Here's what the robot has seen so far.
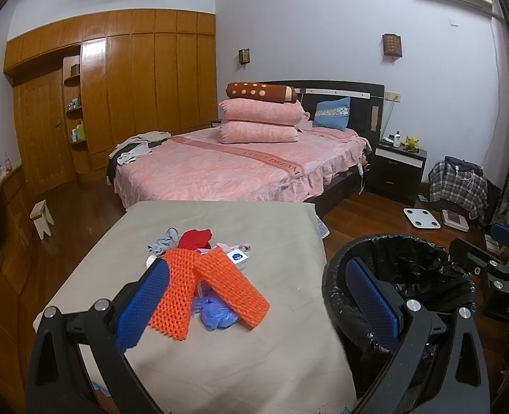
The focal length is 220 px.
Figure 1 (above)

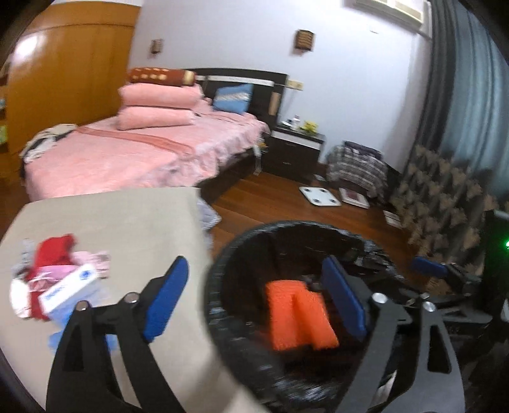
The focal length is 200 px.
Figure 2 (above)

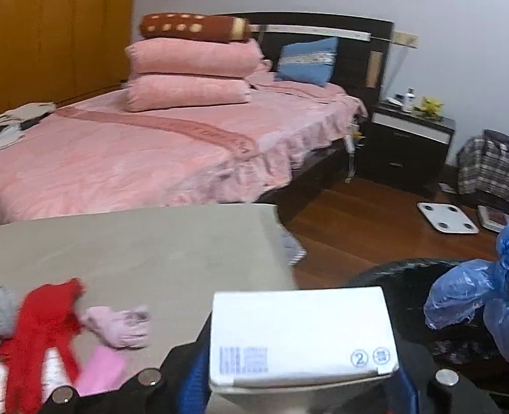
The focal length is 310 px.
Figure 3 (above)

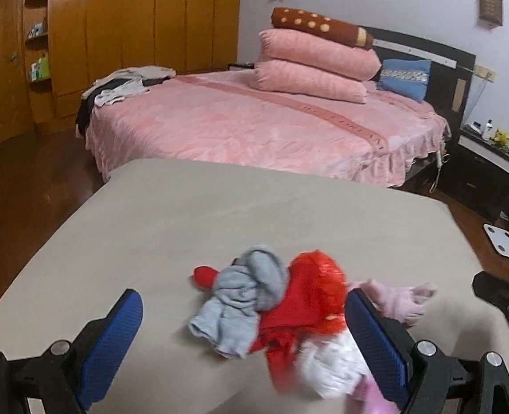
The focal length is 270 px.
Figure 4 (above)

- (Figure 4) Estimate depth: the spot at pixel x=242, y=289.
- I'd say 0.6 ft.
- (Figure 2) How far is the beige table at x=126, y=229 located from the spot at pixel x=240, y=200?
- It comes to 3.7 ft.
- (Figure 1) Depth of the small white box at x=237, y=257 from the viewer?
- 1.2 ft or so.
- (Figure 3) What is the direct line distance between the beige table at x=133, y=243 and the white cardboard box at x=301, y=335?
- Roughly 1.3 ft.
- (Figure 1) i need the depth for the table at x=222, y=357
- Depth: 0.8 ft.
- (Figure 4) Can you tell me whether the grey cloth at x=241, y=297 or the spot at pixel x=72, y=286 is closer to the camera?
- the grey cloth at x=241, y=297
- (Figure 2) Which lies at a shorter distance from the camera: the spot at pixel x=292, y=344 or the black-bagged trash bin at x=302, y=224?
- The spot at pixel x=292, y=344 is in front.
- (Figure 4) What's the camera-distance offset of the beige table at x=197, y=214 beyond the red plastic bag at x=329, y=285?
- I'd say 0.5 ft.
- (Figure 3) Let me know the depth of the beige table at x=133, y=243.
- I'd estimate 1.4 ft.
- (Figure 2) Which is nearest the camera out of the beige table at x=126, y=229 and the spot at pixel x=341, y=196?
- The beige table at x=126, y=229 is closer.
